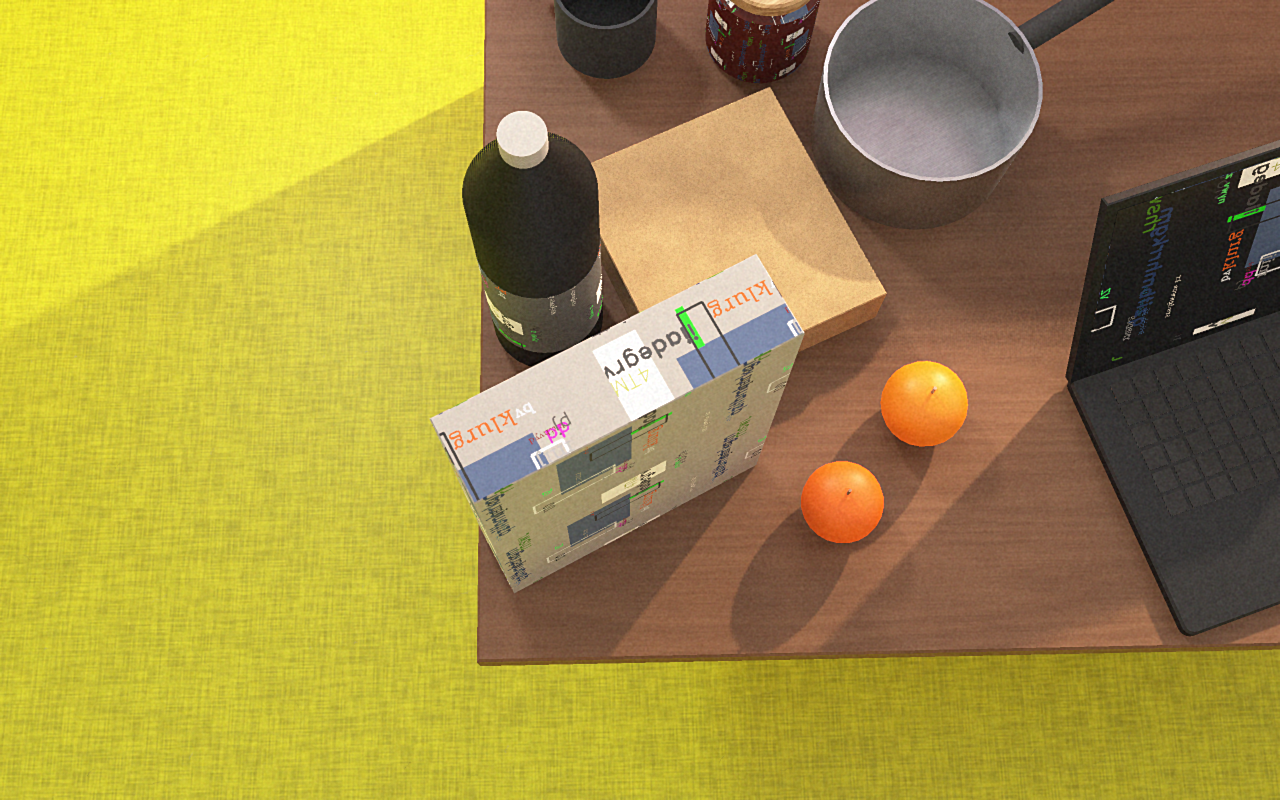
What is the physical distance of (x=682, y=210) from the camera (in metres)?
1.099

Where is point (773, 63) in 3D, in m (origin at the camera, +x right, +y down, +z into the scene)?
(0.110, -0.277, 1.157)

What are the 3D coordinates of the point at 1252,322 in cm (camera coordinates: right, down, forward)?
(48.9, -6.2, 112.2)

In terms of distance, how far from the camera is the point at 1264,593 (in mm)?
1058

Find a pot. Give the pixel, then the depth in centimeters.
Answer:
[929,105], 118.4 centimeters

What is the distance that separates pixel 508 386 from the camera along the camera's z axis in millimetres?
791

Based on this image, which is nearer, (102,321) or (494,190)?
(494,190)

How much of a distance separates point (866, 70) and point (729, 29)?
13.9 cm

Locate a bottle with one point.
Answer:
(536,238)

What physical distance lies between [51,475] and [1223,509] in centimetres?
134.5

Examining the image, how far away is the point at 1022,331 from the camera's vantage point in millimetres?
1130

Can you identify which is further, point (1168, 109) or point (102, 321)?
point (102, 321)

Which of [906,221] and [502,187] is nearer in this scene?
[502,187]

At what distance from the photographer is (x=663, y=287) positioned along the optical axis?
3.543ft

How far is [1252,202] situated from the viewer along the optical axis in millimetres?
1002

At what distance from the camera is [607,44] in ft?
3.739

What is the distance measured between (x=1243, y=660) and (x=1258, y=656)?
0.063ft

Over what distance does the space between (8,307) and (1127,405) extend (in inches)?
54.52

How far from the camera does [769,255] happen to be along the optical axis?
108.9cm
